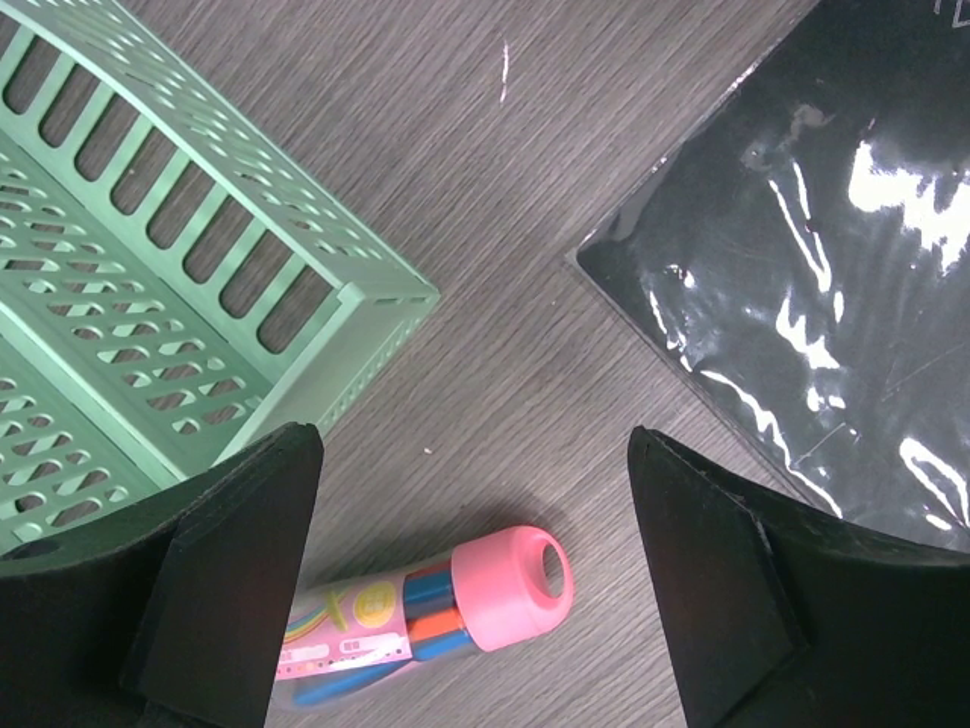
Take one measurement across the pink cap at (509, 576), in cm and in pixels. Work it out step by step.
Actual span ~ 4.1 cm
Edges: (495, 532), (530, 637)
Span in the image = sqrt((530 - 495)**2 + (637 - 532)**2) = 111 px
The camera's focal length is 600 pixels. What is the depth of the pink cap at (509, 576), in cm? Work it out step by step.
Depth = focal length * actual span / span in the image = 600 * 4.1 / 111 = 22.2 cm
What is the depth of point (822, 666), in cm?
6.8
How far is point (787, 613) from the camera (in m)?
0.07
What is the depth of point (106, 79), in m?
0.17
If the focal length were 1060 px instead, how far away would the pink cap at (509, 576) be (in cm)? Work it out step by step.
Depth = focal length * actual span / span in the image = 1060 * 4.1 / 111 = 39.2 cm
